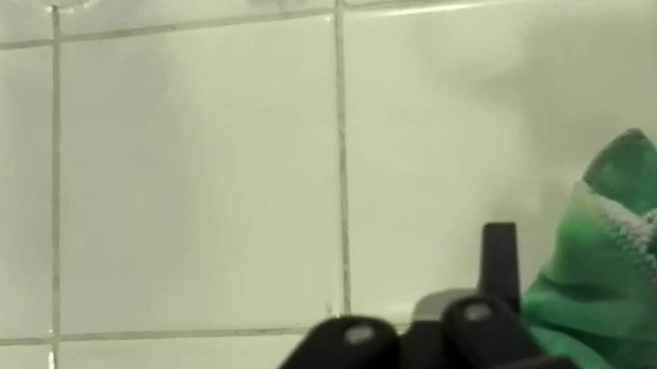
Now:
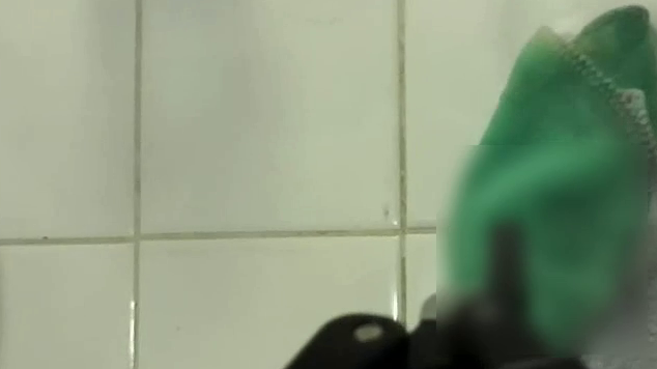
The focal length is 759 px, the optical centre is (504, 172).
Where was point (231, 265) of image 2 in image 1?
[161, 368]
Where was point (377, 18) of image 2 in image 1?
[316, 106]
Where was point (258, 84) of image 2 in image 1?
[189, 174]
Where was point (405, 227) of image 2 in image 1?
hidden
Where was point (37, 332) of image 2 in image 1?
out of view
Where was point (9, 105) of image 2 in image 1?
out of view
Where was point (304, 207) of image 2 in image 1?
[240, 305]
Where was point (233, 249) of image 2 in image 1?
[163, 350]
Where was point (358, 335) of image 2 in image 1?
on the gripper
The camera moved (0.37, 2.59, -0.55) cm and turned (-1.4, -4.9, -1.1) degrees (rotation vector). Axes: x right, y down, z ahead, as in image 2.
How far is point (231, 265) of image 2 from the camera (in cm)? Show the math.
In image 1: (161, 368)
Lens distortion: small
With the camera's turn undone = (161, 368) rotated by (1.4, 4.9, 1.1) degrees = (235, 336)
Shift in y = 336 − 265 = 71 px
Pixels from centre = 336 − 172 = 164 px
Depth = (focal length × move down − pixels from centre × move ahead) ÷ shift = (759 × 2.59 − 164 × (-0.55)) ÷ 71 = (1965.81 − (-90.2)) ÷ 71 = 2056.01 ÷ 71 = 29.0 cm
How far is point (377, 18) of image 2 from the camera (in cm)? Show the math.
In image 1: (316, 106)
Lens distortion: small
With the camera's turn undone = (316, 106) rotated by (1.4, 4.9, 1.1) degrees = (385, 86)
Shift in y = 86 − 18 = 68 px
Pixels from centre = 86 − 172 = -86 px
Depth = (focal length × move down − pixels from centre × move ahead) ÷ shift = (759 × 2.59 − (-86) × (-0.55)) ÷ 68 = (1965.81 − 47.3) ÷ 68 = 1918.51 ÷ 68 = 28.2 cm
